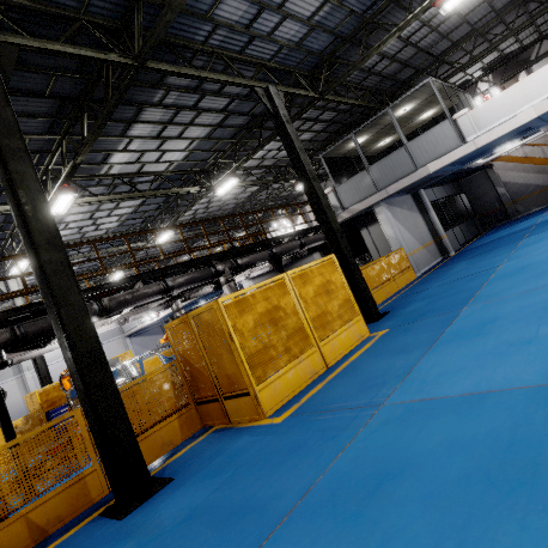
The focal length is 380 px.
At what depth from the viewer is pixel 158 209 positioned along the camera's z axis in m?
22.6

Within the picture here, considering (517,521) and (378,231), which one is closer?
(517,521)

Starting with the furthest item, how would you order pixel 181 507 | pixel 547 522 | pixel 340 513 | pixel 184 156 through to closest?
pixel 184 156 → pixel 181 507 → pixel 340 513 → pixel 547 522

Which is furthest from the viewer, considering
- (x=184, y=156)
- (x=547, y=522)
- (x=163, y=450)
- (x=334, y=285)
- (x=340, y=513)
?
(x=184, y=156)

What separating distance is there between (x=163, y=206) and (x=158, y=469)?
702 inches

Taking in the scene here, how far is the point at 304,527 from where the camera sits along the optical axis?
3.51 metres

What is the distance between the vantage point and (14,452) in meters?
6.29

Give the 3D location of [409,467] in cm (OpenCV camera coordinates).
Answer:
(125, 174, 361)

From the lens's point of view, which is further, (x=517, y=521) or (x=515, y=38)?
(x=515, y=38)

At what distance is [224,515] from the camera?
14.3 ft

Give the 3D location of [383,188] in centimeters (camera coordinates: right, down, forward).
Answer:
(493, -389, 1666)

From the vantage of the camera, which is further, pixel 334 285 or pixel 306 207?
pixel 306 207

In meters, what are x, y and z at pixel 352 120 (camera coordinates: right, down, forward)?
(4.54, -8.94, 21.19)

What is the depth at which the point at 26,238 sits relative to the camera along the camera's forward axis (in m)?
6.06

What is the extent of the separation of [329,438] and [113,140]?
41.6 feet

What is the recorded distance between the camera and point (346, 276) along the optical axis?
11573mm

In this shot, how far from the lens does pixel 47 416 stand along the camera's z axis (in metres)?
17.4

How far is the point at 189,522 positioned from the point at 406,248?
14919 mm

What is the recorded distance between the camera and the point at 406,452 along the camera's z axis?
386 centimetres

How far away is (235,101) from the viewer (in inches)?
556

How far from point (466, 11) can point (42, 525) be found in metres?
19.9

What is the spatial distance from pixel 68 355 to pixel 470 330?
6447 millimetres

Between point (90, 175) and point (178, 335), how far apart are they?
1035cm
